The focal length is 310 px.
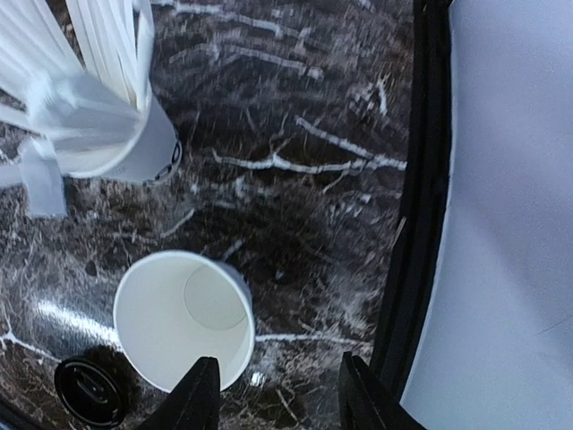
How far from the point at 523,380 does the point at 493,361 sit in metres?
0.039

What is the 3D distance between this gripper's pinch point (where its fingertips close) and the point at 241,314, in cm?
17.5

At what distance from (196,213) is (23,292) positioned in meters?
0.248

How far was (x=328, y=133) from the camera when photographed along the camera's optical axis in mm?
282

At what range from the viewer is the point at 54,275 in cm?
27.4

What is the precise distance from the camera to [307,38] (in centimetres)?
29.2

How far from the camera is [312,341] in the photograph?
265 millimetres

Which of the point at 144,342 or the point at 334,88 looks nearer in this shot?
the point at 144,342

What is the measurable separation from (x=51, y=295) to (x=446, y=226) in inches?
17.80

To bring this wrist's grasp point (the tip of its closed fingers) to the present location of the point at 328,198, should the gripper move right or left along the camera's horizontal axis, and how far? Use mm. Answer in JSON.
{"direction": "right", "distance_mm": 45}

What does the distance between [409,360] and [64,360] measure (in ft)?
1.230

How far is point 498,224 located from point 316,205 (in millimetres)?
171

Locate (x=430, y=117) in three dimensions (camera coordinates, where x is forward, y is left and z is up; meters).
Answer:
(0.297, -0.167, 0.107)

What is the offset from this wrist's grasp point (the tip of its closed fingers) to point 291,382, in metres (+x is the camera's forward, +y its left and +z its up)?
(0.168, -0.012, -0.105)

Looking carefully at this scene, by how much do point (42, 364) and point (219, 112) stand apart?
1.185 ft

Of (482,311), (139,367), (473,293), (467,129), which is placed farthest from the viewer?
(467,129)

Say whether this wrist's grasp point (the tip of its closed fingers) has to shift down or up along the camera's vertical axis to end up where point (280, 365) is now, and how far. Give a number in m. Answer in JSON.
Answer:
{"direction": "down", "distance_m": 0.087}

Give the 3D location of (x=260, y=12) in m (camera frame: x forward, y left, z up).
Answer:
(0.296, 0.020, 0.231)

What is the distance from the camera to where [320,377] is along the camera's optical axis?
0.261 metres

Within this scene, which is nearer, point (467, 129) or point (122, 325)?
point (122, 325)

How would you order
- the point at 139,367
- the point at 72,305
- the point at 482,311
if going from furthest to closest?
the point at 72,305 > the point at 482,311 > the point at 139,367

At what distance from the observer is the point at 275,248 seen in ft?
0.896

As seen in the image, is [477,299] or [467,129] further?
[467,129]

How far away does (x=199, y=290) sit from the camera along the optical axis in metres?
0.263

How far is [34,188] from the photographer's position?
3.08 inches

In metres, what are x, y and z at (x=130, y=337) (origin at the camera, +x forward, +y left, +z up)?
(0.167, 0.093, -0.076)

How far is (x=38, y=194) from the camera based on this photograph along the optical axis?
0.259ft
